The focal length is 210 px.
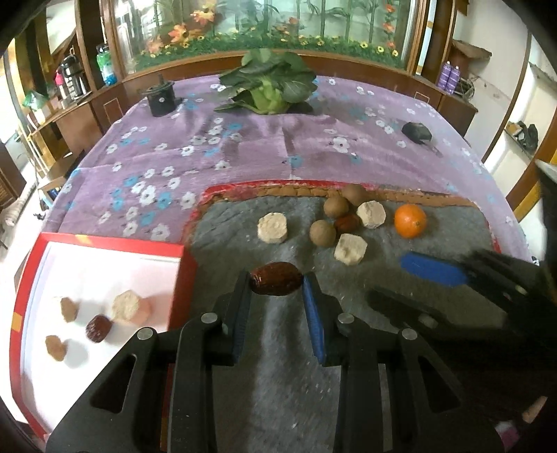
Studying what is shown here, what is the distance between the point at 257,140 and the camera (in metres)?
0.279

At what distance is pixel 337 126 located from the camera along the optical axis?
301 mm

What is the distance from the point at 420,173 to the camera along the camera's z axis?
24.4 cm

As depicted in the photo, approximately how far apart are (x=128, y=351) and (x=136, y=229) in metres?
0.178

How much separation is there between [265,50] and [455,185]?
0.377 metres

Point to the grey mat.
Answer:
[243, 348]

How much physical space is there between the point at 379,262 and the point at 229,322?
0.148 metres

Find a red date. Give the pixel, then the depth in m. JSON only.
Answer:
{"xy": [276, 278], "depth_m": 0.115}

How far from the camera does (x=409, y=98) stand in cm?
45.2

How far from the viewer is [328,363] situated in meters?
0.065

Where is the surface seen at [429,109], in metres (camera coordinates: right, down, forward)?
(0.443, -0.341, 0.430)

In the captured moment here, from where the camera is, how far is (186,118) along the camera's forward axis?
12.99 inches

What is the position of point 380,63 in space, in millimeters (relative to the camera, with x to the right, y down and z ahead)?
(641, -1006, 908)

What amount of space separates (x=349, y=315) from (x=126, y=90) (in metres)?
1.528

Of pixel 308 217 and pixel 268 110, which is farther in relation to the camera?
pixel 268 110

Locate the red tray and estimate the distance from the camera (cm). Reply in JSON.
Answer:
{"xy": [104, 244], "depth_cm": 15.8}

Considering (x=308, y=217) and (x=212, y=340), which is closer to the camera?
(x=212, y=340)

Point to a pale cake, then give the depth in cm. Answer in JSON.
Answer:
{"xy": [127, 306], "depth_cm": 12.3}

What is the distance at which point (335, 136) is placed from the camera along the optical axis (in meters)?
0.280

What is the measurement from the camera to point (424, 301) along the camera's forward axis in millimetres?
152

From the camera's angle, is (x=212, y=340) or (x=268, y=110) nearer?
(x=212, y=340)
